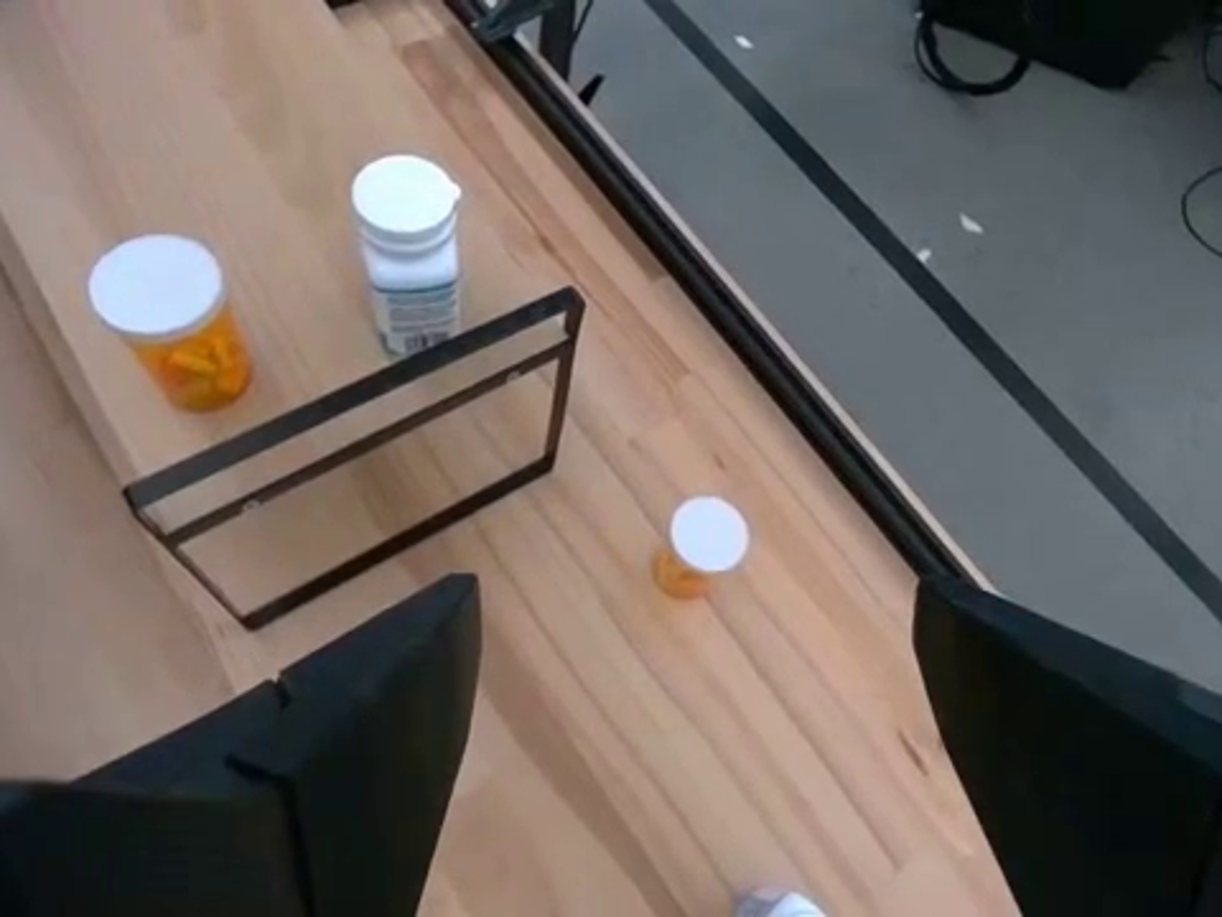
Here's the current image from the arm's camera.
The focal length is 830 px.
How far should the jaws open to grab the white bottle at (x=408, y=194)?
I'd estimate 3.7 cm.

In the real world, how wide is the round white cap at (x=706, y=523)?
4.4 cm or so.

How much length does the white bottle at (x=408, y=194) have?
Somewhere around 8.2 cm.

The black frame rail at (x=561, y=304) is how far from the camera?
The black frame rail at (x=561, y=304) sits about 37.1 cm away.

